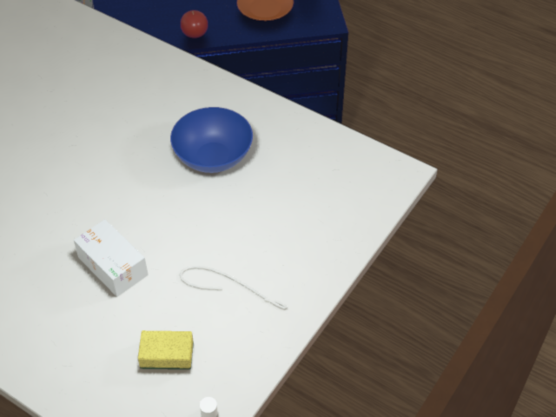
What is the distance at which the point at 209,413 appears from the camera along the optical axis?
153.3cm

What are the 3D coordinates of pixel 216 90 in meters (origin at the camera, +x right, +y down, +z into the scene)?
(-0.138, -0.265, 2.054)

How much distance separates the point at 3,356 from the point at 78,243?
0.245m

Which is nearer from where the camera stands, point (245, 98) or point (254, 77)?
point (245, 98)

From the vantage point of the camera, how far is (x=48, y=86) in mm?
2064

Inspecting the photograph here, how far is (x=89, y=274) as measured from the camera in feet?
5.709

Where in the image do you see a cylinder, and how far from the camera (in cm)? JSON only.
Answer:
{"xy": [208, 407], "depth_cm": 153.4}

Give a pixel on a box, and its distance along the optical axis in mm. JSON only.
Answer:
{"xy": [111, 257], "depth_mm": 1693}

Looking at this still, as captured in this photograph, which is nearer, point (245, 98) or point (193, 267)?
point (193, 267)

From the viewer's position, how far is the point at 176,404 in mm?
1569

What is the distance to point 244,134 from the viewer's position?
75.68 inches

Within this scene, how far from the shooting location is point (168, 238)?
1793mm

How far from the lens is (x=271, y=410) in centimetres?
247.5

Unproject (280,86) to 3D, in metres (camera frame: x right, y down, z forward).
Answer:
(0.007, -0.365, 2.734)

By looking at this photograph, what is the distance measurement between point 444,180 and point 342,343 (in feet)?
2.334

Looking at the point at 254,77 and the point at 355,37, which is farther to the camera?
the point at 355,37

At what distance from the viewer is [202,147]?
194.0cm

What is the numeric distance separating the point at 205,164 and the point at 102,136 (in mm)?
240

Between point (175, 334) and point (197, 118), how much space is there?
52.8 centimetres
